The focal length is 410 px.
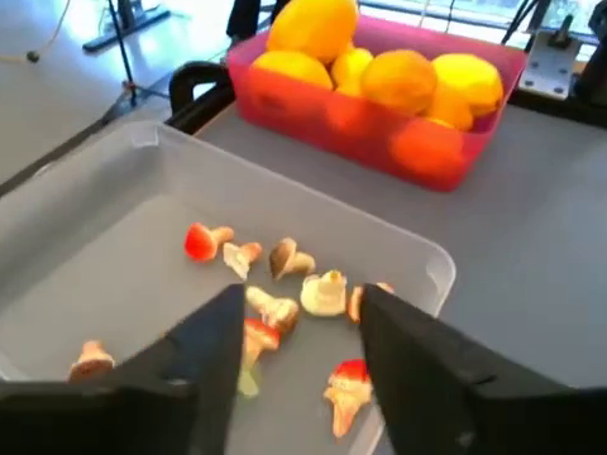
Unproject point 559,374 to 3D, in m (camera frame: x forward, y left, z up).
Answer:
(0.262, -0.156, -0.090)

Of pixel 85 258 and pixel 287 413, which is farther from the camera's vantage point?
pixel 85 258

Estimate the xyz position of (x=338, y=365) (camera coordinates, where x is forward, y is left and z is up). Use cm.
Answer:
(25.1, -2.1, -8.4)

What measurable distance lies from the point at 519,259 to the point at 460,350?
292 millimetres

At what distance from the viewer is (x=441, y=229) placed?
0.34 m

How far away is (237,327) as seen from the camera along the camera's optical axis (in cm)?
7.9

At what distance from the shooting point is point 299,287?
11.30 inches

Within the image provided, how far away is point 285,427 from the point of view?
0.22 meters

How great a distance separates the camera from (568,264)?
327 mm

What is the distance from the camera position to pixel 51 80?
2.23 m

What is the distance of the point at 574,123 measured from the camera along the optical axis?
47.2 cm

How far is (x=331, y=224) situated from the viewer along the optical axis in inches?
10.57

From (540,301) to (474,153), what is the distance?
125 millimetres

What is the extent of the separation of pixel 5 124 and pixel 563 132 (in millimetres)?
2324

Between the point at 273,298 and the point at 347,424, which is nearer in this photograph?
the point at 347,424

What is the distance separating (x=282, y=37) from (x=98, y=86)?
7.240ft

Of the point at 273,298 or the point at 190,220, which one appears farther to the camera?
the point at 190,220

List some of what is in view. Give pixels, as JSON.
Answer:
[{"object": "clear tray", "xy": [10, 253]}]
